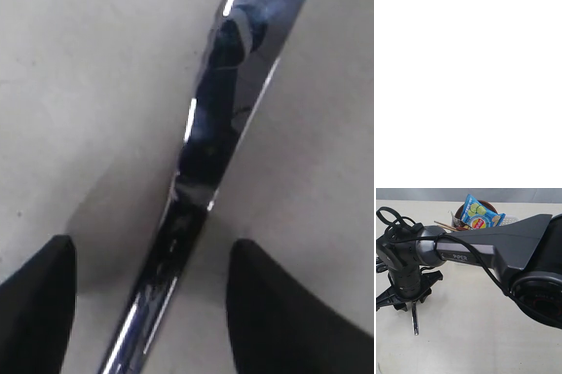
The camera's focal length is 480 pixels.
Measured from the camera, the spot at [311, 195] is 120 millimetres away.
The distance between the lens and the steel at pixel [151, 253] is 123 millimetres.
In the real scene, the knife at pixel [224, 123] and the steel at pixel [151, 253] are separated by 38 millimetres, point to point.
